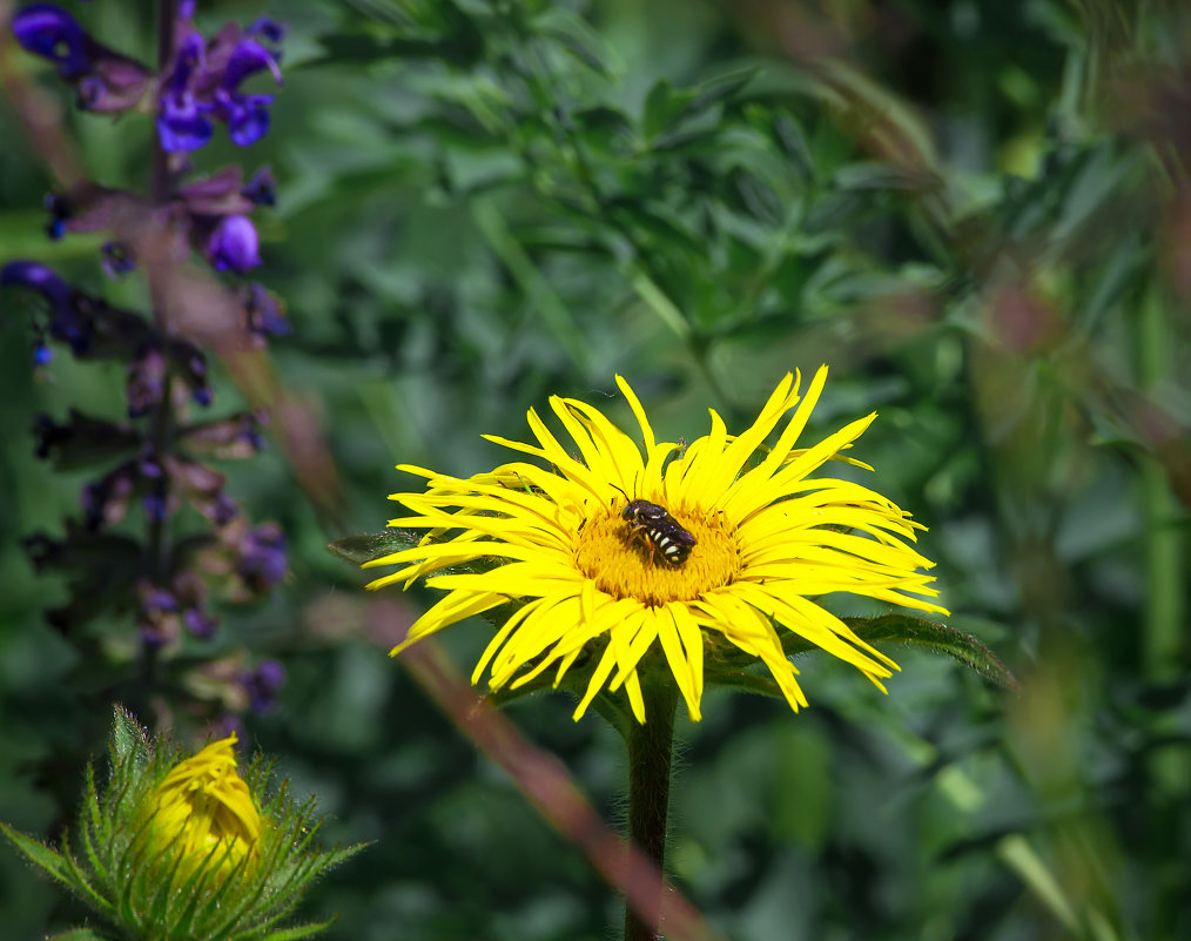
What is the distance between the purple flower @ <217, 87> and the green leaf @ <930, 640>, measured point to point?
About 5.4 inches
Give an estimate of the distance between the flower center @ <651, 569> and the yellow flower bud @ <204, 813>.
About 2.3 inches
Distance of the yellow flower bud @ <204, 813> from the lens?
About 8.8 inches
